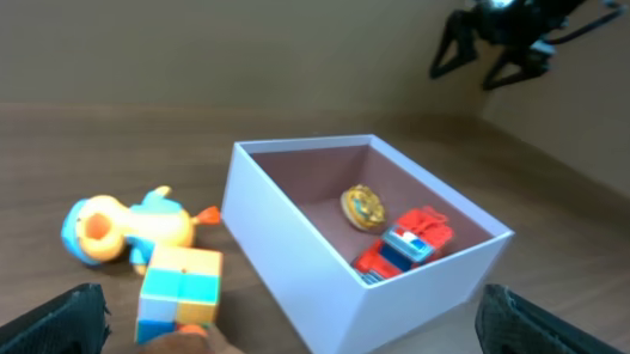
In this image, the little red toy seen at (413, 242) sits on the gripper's right.
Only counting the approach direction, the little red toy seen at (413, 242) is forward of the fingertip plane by 200 millimeters.
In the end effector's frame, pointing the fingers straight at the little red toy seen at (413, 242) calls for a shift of 104 millimeters right and 133 millimeters down.
